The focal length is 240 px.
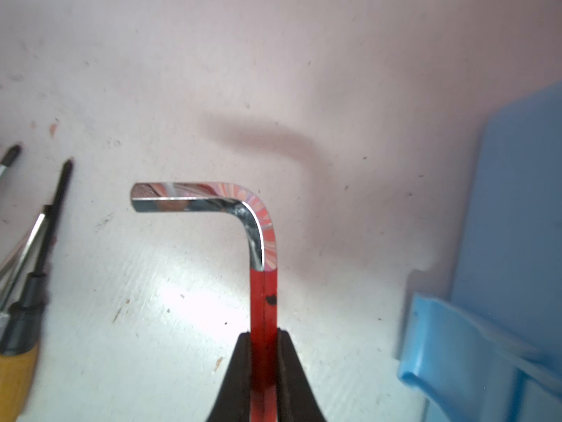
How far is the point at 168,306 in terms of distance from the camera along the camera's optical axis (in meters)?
0.138

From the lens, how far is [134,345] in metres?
0.139

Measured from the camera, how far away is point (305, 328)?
143 mm

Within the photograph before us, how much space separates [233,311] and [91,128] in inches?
5.16

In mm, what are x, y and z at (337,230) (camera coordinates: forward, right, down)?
(140, 32, 10)

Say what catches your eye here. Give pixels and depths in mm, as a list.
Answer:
- tool box (538, 219): 95 mm
- hex key (263, 292): 83 mm

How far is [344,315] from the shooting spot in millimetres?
144

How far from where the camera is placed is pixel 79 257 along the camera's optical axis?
0.439 ft

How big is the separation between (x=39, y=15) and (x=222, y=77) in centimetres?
11.1

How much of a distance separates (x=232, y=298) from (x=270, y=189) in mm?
65

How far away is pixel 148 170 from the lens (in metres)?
0.132

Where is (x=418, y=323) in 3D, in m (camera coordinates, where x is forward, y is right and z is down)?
(0.131, 0.071, 0.055)

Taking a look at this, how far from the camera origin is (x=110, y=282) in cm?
13.6

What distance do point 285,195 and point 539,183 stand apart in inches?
4.04

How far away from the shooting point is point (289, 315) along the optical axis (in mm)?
142
